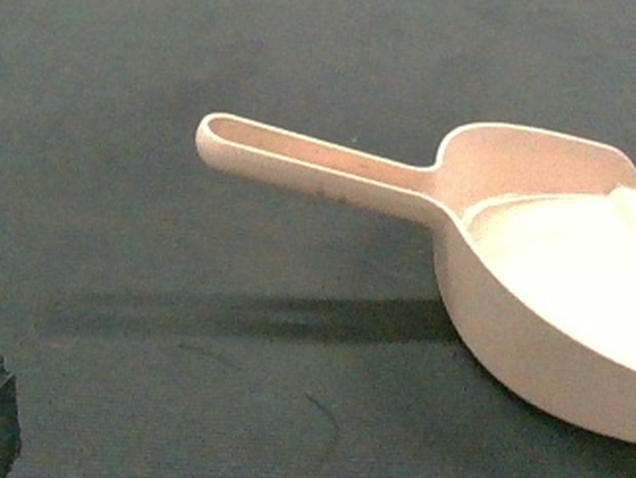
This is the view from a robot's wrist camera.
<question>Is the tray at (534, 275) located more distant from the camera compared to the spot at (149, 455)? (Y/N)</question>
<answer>Y.</answer>
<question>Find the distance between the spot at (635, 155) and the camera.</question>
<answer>About 61.9 centimeters from the camera.</answer>
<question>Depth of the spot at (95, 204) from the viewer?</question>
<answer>It's 50.1 centimeters away.</answer>
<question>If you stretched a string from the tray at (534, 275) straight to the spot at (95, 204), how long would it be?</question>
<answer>Close to 27.3 centimeters.</answer>
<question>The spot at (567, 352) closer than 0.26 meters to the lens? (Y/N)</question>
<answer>N.</answer>
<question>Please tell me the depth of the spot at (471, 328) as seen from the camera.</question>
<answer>39.3 centimeters, roughly.</answer>
